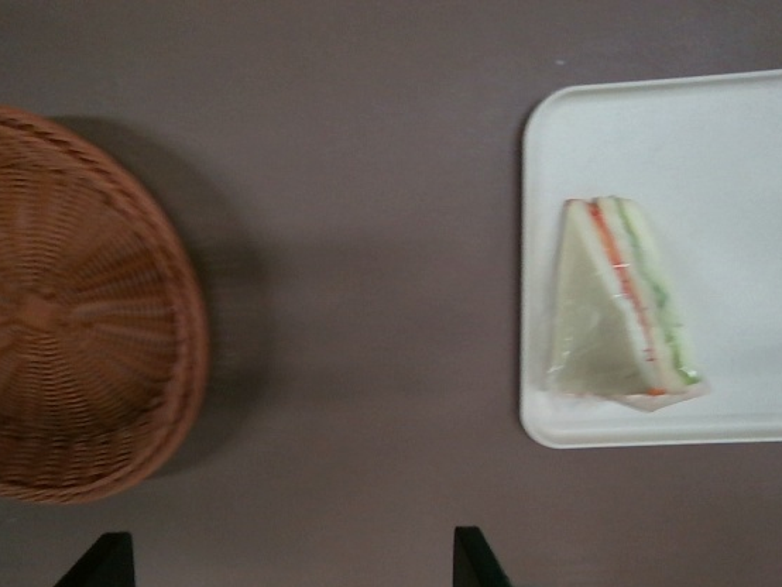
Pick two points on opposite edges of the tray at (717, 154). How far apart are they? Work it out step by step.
Physical size ~ 26.9 cm
Edges: (671, 79), (671, 442)
Size in pixels = 442 - 79 = 363 px
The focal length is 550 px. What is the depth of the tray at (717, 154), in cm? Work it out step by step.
Depth = focal length * physical size / size in pixels = 550 * 26.9 / 363 = 40.8 cm
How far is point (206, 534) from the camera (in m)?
0.50
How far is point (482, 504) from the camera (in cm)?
47.0
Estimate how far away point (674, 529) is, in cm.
46.5
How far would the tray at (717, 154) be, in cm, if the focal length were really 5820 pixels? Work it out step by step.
Depth = focal length * physical size / size in pixels = 5820 * 26.9 / 363 = 431.3 cm
